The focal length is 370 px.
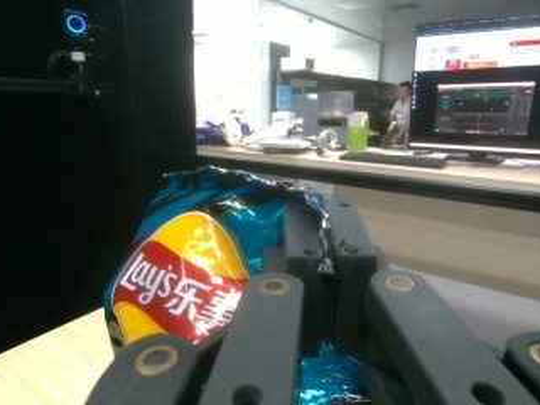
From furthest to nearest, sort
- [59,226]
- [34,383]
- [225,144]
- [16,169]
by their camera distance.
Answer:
[225,144] → [59,226] → [16,169] → [34,383]

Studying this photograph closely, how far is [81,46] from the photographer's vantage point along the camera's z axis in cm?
121.9

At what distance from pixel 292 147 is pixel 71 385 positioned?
132.4cm

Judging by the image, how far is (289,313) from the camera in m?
0.064

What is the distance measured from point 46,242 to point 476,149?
1.701 metres

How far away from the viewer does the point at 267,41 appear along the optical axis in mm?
4360

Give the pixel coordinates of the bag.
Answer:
(186, 270)

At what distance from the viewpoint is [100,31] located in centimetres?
125.4

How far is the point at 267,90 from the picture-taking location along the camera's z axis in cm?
449.3

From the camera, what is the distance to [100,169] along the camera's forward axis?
1373mm

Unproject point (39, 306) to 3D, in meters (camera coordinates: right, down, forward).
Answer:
(-0.794, 0.359, 1.283)

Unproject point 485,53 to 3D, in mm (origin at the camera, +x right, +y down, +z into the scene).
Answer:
(2035, -1412, 3381)

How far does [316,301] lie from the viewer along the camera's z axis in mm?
82

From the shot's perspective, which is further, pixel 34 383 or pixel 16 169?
pixel 16 169

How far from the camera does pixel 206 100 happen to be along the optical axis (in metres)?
2.154

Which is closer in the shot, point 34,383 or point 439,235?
point 34,383

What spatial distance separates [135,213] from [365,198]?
35.95 inches

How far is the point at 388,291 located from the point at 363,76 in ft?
17.053
